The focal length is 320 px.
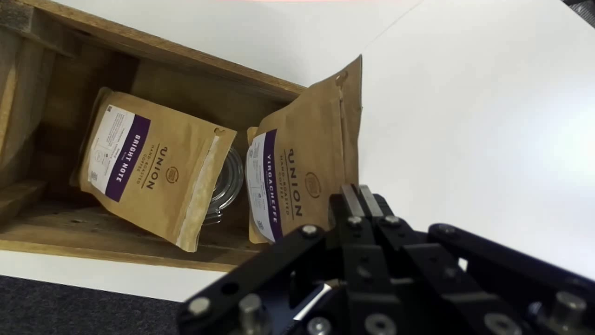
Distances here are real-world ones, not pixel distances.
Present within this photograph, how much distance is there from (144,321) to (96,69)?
1.15 metres

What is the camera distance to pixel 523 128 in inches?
26.22

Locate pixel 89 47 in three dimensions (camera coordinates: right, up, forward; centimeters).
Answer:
(-25.0, 14.8, 39.3)

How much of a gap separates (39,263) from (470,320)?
51.3cm

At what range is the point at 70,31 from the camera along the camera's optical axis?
13.29 inches

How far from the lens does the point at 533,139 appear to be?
680 millimetres

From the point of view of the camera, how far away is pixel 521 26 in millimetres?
623

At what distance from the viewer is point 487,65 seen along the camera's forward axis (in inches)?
23.99

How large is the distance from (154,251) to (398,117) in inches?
17.32

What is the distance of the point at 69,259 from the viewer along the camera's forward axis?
426mm

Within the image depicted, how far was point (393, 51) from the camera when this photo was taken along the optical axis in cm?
53.9

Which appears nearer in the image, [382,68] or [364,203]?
[364,203]

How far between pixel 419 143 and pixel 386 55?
171mm

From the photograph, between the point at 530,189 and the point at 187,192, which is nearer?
the point at 187,192

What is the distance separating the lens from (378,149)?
0.56m

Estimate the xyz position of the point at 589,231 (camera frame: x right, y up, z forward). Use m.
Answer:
(0.739, -0.162, 0.794)

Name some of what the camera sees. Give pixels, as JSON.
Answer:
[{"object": "clear tub", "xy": [232, 174]}]
